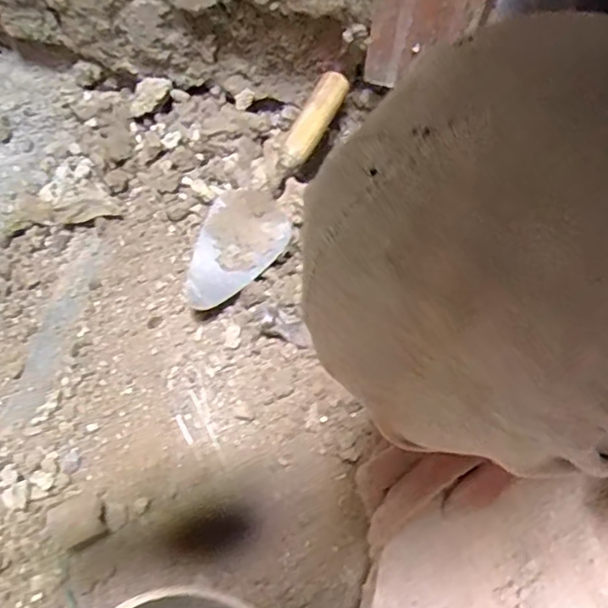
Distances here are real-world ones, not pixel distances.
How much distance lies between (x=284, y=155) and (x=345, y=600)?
1.428ft

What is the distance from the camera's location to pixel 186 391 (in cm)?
58.8

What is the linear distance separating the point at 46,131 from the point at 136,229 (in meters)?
0.240

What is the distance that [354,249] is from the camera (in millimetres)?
144

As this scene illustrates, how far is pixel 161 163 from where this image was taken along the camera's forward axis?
73.4 centimetres

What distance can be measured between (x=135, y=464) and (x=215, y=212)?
0.269 m

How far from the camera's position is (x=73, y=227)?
72.5cm

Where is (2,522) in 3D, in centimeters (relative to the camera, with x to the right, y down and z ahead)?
(-27.1, 19.7, 54.2)

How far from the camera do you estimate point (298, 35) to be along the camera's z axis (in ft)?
2.184

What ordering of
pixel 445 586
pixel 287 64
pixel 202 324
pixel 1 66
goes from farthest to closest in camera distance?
pixel 1 66 > pixel 287 64 > pixel 202 324 > pixel 445 586

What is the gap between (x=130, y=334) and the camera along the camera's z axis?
63.4cm

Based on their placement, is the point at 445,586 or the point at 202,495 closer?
the point at 445,586

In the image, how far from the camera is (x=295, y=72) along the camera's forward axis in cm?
71.1

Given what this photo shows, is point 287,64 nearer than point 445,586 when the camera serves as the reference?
No

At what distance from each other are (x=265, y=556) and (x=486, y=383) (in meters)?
0.467

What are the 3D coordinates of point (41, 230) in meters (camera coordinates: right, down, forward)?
(-0.320, -0.089, 0.731)

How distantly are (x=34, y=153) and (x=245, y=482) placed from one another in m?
0.542

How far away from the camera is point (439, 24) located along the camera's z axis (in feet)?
1.889

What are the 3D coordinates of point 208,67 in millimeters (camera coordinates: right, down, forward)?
(-117, -290, 737)

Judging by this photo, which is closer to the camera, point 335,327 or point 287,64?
point 335,327

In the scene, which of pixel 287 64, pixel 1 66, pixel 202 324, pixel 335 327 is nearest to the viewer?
pixel 335 327

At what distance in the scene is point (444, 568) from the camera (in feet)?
1.431

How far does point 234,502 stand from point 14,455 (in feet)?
0.720
